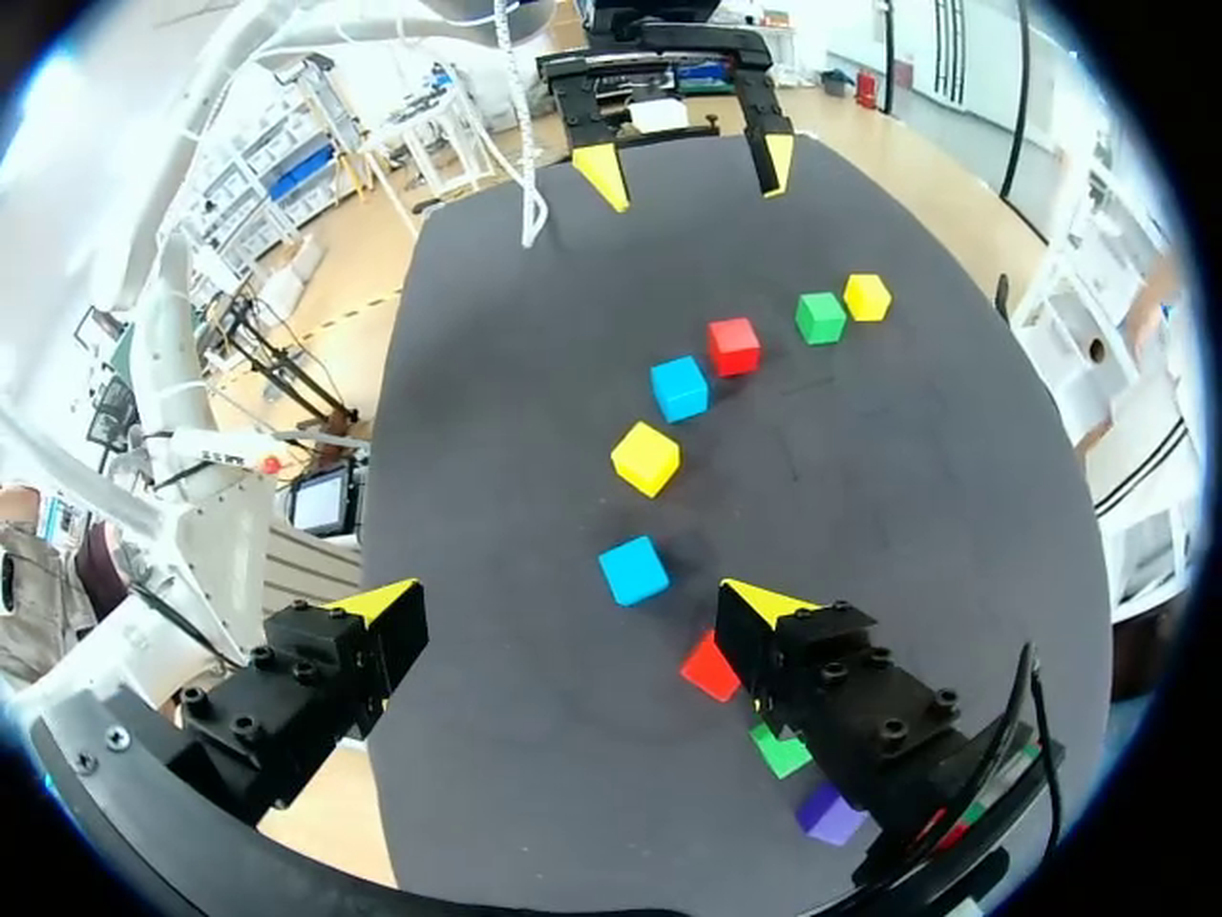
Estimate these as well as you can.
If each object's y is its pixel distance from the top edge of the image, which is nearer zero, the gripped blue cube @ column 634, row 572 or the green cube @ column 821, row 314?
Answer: the green cube
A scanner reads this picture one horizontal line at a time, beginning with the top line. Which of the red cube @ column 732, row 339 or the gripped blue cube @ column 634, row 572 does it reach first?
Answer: the red cube
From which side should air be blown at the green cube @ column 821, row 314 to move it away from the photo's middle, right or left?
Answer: left
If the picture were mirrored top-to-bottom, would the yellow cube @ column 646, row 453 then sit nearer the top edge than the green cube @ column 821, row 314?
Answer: yes
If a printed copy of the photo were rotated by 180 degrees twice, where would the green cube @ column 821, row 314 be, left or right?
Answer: right
